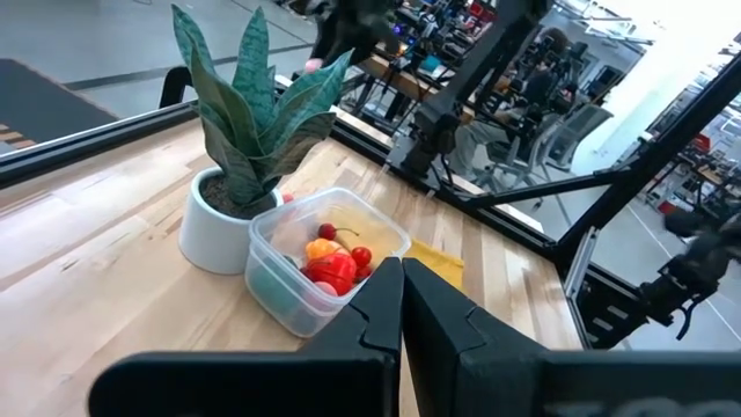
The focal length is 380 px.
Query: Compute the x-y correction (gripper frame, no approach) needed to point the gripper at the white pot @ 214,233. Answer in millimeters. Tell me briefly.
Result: It's 164 millimetres to the left and 88 millimetres down.
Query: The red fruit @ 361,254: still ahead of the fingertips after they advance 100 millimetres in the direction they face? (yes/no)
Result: yes
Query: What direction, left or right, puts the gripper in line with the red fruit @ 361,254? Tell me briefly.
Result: Left, that's it.
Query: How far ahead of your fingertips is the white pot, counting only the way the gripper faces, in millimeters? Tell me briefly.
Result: Roughly 237 millimetres ahead of the tips.
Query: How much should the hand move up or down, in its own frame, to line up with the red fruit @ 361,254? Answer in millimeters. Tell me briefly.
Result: The gripper should go 151 millimetres down.
